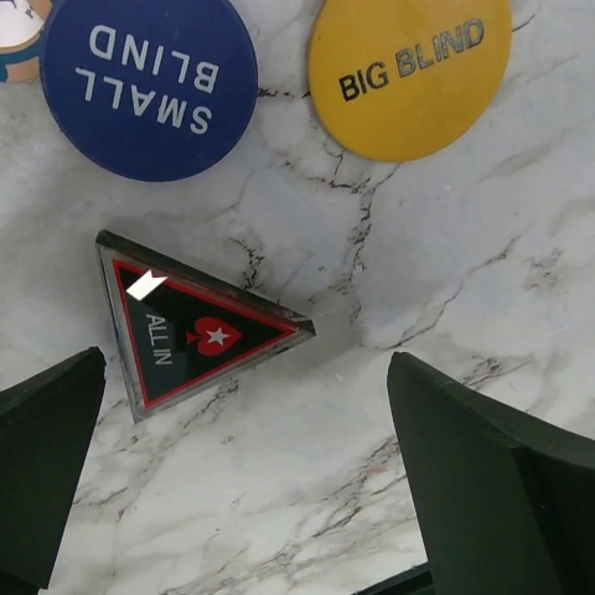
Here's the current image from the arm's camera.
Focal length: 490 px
**how far do I still have to push forward to be even with the yellow BIG BLIND disc at (404, 71)
Report lengths in cm. Roughly is fine.**
3 cm

**In which direction and by how much should the end effector translate sideways to align with the yellow BIG BLIND disc at (404, 71) (cm)? Roughly is fine.**
Right by 4 cm

